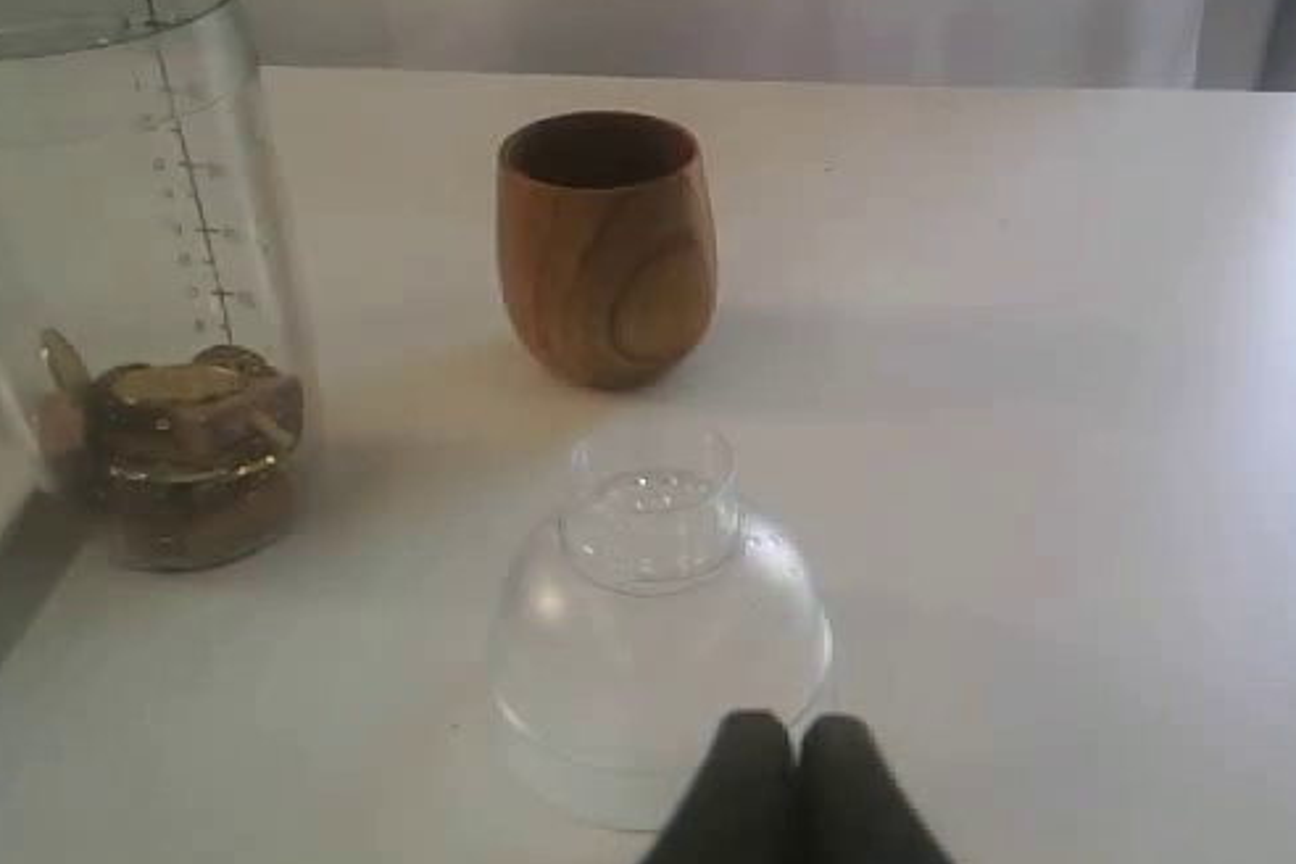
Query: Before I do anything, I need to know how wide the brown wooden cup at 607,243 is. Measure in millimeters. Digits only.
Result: 72
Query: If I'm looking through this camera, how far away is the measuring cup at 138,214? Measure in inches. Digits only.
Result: 12.2
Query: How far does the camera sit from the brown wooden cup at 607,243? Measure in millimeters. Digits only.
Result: 406
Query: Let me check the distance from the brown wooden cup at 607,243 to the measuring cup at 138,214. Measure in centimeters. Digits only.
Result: 13.8
